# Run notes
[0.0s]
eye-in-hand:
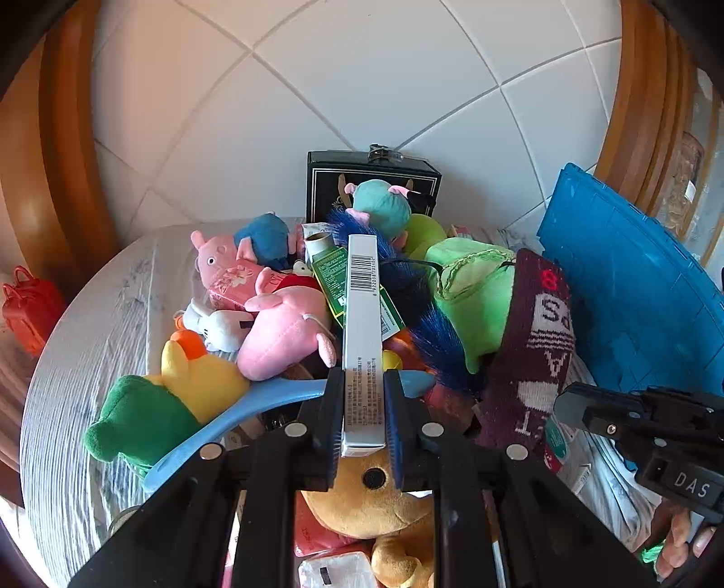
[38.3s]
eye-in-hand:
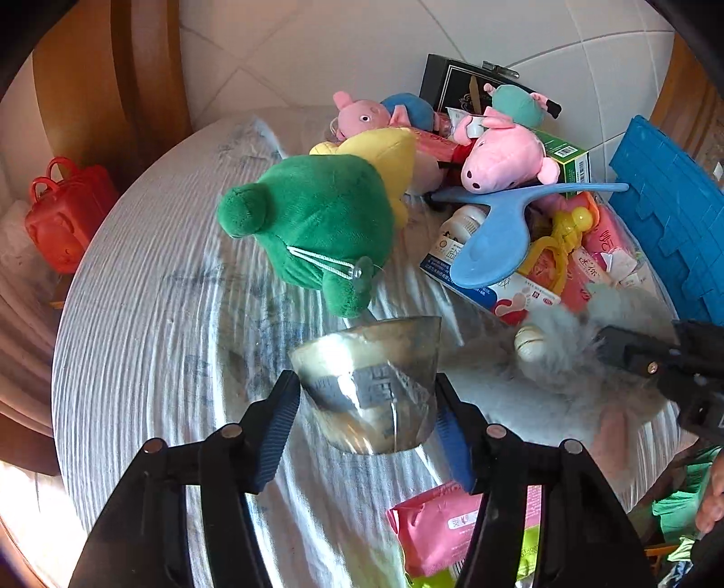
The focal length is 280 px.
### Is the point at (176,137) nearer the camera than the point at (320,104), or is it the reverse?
point at (176,137)

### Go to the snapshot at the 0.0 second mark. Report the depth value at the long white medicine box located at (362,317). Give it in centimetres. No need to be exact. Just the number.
13

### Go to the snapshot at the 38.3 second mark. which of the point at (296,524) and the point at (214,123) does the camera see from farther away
point at (214,123)

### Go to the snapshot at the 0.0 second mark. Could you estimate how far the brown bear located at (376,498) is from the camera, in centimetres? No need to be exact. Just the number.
14

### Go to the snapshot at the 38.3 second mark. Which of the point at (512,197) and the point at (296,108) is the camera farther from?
point at (296,108)

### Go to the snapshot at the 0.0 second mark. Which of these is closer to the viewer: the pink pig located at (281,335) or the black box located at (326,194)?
pink pig

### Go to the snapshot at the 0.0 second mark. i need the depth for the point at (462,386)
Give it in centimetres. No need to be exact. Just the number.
26

